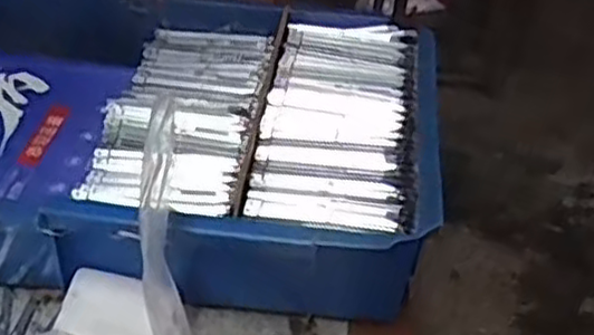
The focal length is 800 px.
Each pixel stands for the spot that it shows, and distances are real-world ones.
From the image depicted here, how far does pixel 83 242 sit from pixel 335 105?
0.629 ft

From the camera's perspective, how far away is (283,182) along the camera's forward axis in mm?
483

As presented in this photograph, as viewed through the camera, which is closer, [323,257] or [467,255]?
[323,257]

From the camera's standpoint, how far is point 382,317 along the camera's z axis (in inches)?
18.44

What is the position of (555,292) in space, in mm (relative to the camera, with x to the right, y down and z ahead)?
(455, 219, 1368)

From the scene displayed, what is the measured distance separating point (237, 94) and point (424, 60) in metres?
0.143

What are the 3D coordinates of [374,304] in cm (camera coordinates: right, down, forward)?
(4.6, 8.0, 45.9)

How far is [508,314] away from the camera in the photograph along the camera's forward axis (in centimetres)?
132.0

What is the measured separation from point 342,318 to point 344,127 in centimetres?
12.4

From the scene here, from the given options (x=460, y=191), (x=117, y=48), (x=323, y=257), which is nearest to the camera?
(x=323, y=257)

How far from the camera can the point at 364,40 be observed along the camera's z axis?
620mm

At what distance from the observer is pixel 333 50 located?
0.606 meters

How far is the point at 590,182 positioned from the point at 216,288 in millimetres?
1258

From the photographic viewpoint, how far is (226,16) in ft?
2.120

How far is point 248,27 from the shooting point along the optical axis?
0.640m

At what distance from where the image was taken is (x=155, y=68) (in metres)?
0.611

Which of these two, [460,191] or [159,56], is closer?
[159,56]

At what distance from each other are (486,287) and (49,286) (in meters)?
1.032

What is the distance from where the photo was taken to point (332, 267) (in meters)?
0.431

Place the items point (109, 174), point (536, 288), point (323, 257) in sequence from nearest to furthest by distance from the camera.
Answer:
1. point (323, 257)
2. point (109, 174)
3. point (536, 288)

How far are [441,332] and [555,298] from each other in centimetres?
20.9

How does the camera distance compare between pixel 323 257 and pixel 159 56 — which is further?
pixel 159 56

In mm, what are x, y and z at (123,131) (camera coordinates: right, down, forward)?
(-113, -23, 533)
